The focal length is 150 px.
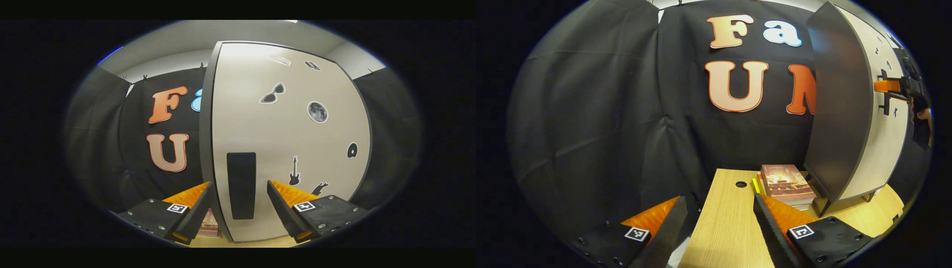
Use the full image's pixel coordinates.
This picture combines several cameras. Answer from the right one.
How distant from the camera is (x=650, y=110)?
0.693 meters

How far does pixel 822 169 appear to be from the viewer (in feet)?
1.445

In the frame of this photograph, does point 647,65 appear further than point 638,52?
Yes

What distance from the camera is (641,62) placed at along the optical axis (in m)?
0.580

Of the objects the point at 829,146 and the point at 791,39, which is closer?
the point at 829,146

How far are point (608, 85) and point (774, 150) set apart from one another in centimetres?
92.8

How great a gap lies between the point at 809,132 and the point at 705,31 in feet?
3.050

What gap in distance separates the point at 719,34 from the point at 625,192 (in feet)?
3.569

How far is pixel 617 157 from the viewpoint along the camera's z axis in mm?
523

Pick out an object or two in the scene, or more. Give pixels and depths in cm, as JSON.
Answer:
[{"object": "light wooden table", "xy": [722, 239], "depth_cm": 35.4}, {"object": "books", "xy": [787, 184], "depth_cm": 48.5}]

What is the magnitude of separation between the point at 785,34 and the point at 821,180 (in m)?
0.921

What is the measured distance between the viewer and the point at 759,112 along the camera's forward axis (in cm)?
75.2

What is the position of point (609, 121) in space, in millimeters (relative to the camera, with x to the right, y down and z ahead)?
(-427, -57, 472)

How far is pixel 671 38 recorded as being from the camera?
26.07 inches

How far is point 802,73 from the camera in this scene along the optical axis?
619 millimetres

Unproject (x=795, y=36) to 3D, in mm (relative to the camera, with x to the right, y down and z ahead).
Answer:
(493, -685, 571)

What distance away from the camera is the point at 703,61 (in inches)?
28.62

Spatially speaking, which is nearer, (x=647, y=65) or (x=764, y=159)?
(x=647, y=65)
